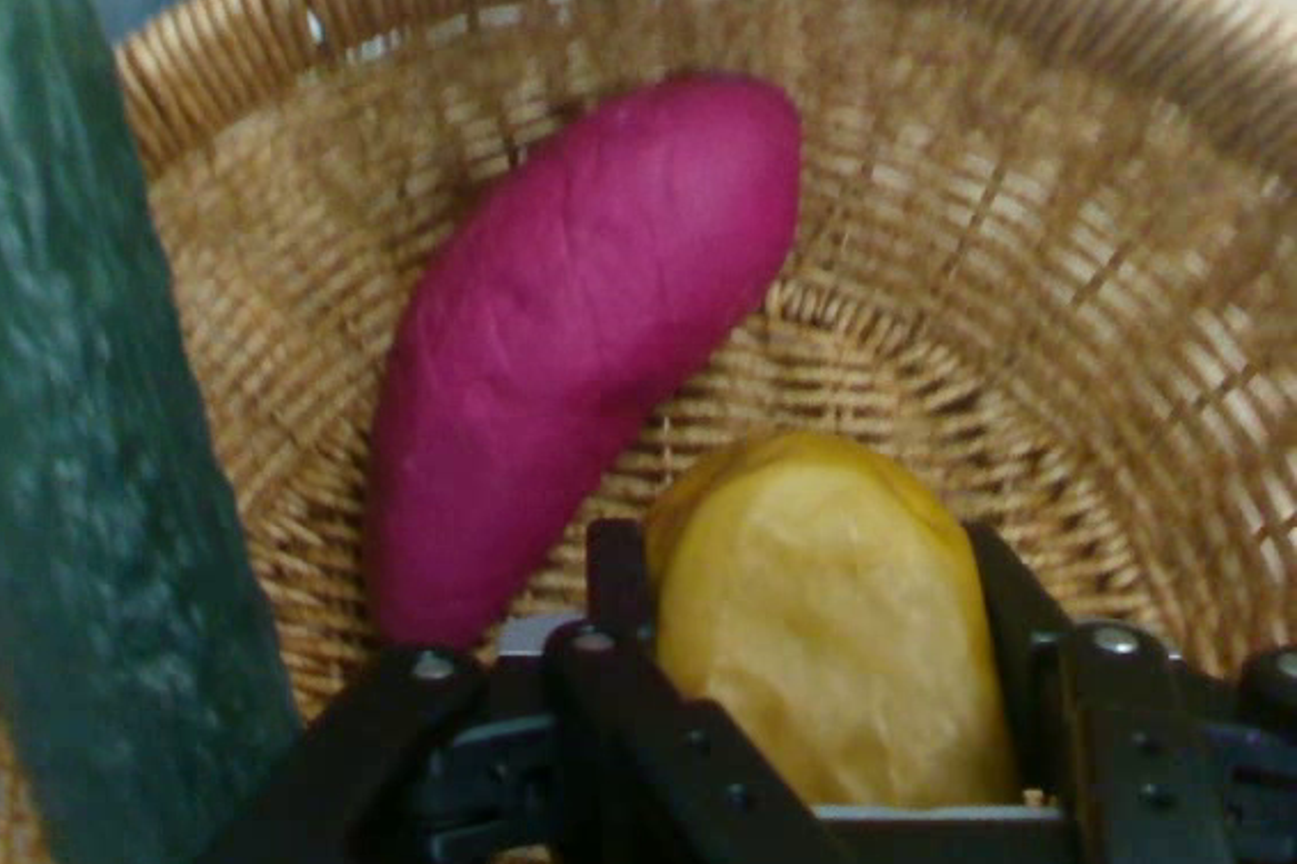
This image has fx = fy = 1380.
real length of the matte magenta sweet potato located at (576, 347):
106 mm.
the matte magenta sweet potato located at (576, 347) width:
45 mm.
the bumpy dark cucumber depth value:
179 mm.
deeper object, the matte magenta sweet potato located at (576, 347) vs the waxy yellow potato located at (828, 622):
The matte magenta sweet potato.
